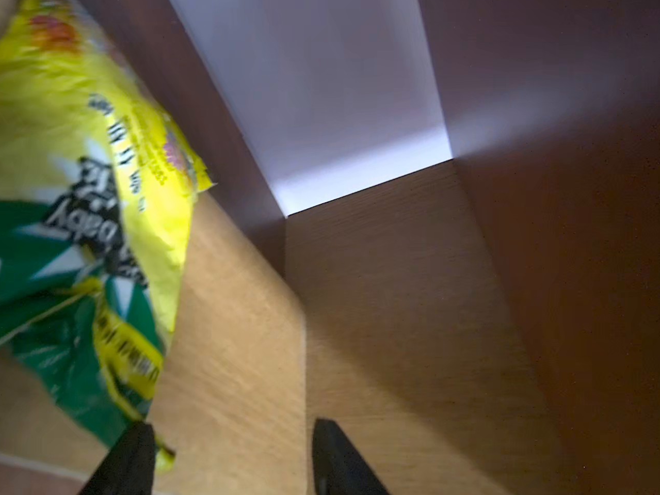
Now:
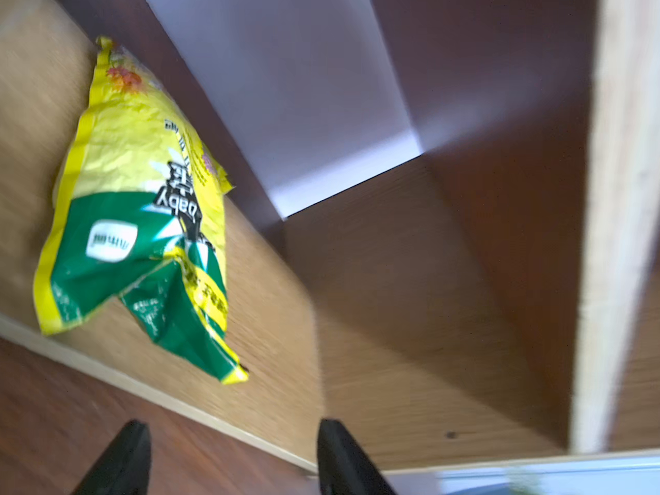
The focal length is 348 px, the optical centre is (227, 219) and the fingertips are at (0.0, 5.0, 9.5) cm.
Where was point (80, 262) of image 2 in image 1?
out of view
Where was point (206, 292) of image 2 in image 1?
[123, 347]
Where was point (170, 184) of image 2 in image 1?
[75, 193]
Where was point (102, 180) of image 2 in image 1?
out of view
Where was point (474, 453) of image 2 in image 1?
out of view
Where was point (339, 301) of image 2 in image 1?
[336, 323]
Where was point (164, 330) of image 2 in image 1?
[67, 390]
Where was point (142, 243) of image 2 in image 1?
[12, 283]
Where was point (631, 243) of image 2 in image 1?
out of view
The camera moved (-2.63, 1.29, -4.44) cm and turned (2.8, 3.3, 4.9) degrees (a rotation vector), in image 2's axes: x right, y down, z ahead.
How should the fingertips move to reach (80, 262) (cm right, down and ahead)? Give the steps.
Same point in image 1: out of view, so can't triangulate
Estimated depth ≈ 11.0 cm
Right of the camera = (x − centre x) × depth / focal length = (80 − 227) × 11.0 / 348 = -4.6 cm
Down from the camera = (y − centre y) × depth / focal length = (262 − 219) × 11.0 / 348 = 1.4 cm
Offset = (right, down, depth) − fingertips = (-4.6, 1.4, 11.0) − (0.0, 5.0, 9.5) = (-4.6, -3.6, 1.5) cm
Would closing now pinch that exact spot? no
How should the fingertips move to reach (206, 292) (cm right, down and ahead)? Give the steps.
Same point in image 1: (123, 347)
Lens distortion: small
With the camera's turn undone = (123, 347) rotated by (-2.8, -3.3, -4.9) degrees = (111, 379)
Shift in x = 111 − 206 = -95 px
Pixels from centre = 111 − 227 = -116 px
Depth = (focal length × move right − pixels from centre × move ahead) / shift = (348 × (-2.63) − (-116) × (-4.44)) / (-95) = (-915.24 − 515.04) / (-95) = -1430.28 / (-95) = 15.1 cm
Right of the camera ≈ -0.9 cm
Down from the camera ≈ 2.9 cm
Offset = (right, down, depth) − fingertips = (-0.9, 2.9, 15.1) − (0.0, 5.0, 9.5) = (-0.9, -2.1, 5.6) cm
Would closing now pinch that exact spot? no
